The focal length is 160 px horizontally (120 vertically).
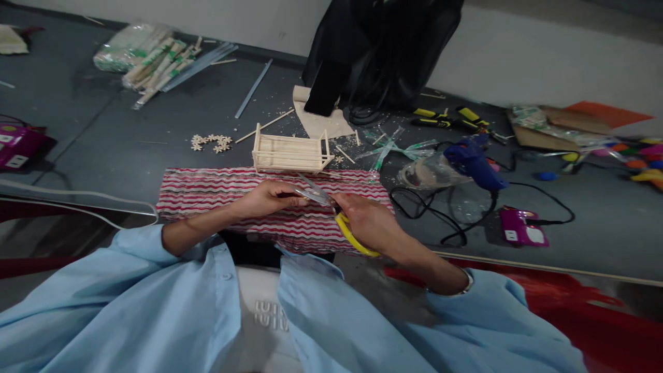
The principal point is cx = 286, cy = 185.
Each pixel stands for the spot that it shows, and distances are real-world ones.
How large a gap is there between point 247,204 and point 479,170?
0.37 metres

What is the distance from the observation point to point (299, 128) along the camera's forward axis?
1.304 feet

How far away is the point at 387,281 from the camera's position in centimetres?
99.2

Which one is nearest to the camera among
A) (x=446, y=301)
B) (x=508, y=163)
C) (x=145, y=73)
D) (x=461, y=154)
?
(x=446, y=301)

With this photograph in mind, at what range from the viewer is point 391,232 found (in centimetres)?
23.3

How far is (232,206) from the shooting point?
0.852 feet

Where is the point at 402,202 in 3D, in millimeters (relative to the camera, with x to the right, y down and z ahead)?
(258, 50, 365)

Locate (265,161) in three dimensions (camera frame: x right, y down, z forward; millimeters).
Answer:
(-41, -62, 313)

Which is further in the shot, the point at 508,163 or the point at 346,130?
the point at 508,163

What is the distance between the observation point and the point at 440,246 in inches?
13.54

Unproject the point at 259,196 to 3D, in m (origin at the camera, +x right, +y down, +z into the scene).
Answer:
(-0.042, 0.023, 0.253)

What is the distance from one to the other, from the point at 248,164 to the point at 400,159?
14.62 inches

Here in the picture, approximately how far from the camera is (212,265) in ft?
0.72

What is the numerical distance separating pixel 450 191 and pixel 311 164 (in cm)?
36.4

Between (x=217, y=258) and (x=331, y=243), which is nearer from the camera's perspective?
(x=217, y=258)

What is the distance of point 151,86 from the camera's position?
37.3 centimetres

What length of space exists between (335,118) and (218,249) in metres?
0.46

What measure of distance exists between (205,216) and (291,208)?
0.485 feet

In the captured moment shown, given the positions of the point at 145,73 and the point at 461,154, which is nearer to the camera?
the point at 461,154

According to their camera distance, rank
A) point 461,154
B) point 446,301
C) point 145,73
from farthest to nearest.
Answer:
point 145,73 → point 461,154 → point 446,301

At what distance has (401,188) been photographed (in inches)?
14.61

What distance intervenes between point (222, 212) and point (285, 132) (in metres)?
0.28

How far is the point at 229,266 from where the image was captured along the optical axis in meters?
0.22
